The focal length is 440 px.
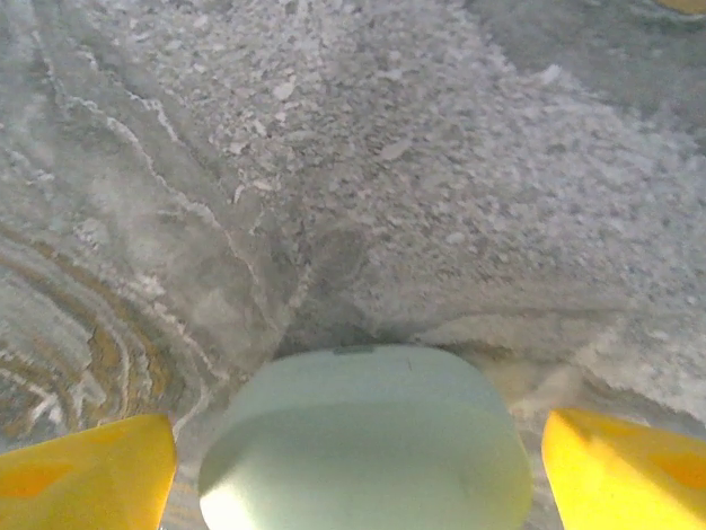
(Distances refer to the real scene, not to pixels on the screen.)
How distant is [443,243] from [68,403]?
9.4 centimetres

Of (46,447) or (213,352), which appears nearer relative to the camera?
(46,447)

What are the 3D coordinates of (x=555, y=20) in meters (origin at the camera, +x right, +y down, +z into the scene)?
(0.034, -0.042, 0.074)

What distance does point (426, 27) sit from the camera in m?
0.075

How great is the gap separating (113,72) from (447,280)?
0.243 feet

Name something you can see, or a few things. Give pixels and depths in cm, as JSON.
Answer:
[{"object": "white pebble-shaped charging case", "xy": [364, 441], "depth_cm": 7.0}]

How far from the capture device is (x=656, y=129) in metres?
0.079

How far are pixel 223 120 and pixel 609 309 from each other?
0.085 metres

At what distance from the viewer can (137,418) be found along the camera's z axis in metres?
0.087

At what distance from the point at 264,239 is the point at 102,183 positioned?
34 millimetres

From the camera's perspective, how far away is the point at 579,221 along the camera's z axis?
84mm

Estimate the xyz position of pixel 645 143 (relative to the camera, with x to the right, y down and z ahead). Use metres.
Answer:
(0.053, -0.022, 0.080)

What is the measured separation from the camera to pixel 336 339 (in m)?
0.094

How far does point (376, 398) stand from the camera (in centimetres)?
7.1

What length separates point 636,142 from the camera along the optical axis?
80 mm

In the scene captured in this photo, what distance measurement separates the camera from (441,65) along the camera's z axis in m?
0.077
